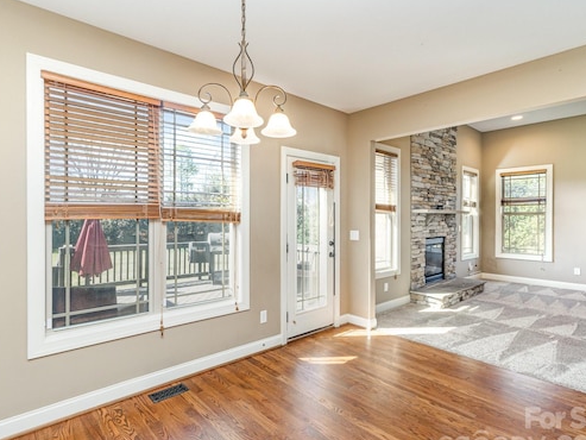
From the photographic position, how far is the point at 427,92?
3.69 metres

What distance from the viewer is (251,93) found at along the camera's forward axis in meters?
3.33

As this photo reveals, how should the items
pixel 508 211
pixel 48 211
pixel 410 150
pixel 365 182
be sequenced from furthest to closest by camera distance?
pixel 508 211
pixel 410 150
pixel 365 182
pixel 48 211

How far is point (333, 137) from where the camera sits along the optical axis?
14.0ft

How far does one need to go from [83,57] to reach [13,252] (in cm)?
146

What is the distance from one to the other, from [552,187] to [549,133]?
3.53 ft

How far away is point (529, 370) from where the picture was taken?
320 centimetres

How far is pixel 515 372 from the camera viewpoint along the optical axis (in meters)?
3.14

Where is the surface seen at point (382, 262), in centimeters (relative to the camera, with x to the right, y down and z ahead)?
(137, 67, 519)

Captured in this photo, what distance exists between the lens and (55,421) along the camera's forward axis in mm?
2077

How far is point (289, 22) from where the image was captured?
234 cm

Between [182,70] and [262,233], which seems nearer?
[182,70]

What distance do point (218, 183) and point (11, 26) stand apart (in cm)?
180

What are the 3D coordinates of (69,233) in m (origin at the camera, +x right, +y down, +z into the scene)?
(-1.66, 0.10, 2.24)

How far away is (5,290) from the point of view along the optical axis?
6.29 feet

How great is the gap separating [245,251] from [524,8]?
2.83 metres

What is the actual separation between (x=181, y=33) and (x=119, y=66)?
0.54m

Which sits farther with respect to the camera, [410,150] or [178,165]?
[410,150]

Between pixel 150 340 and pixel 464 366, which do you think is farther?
pixel 464 366

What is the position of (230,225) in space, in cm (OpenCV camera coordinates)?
(-65, 5, 319)

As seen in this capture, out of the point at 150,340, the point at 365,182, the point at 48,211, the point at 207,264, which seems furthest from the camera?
the point at 365,182

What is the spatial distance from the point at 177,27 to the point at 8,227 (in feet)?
6.01

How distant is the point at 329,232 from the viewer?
13.8ft
